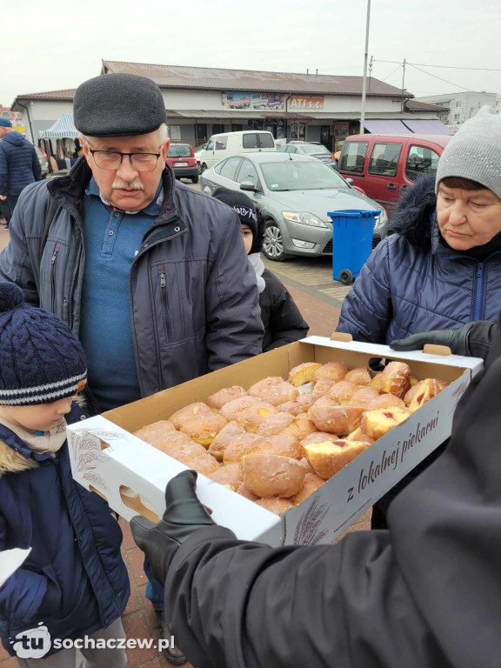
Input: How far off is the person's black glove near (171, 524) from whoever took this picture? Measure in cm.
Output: The camera sees the person's black glove near (171, 524) at a depth of 76.3 cm.
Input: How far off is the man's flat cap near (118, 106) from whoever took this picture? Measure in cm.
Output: The camera sees the man's flat cap near (118, 106) at a depth of 117.8 cm.
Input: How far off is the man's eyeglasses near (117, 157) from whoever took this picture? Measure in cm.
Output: The camera sees the man's eyeglasses near (117, 157) at a depth of 122.7 cm.
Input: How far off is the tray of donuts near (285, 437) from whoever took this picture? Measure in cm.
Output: The camera sees the tray of donuts near (285, 437) at a depth of 99.8 cm.
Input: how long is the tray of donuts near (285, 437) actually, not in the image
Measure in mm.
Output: Tip to tip, the tray of donuts near (285, 437) measures about 632 mm.
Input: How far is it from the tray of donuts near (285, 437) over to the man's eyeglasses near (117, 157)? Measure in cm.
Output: From the tray of donuts near (285, 437) to the man's eyeglasses near (117, 157) it is 62.7 cm.
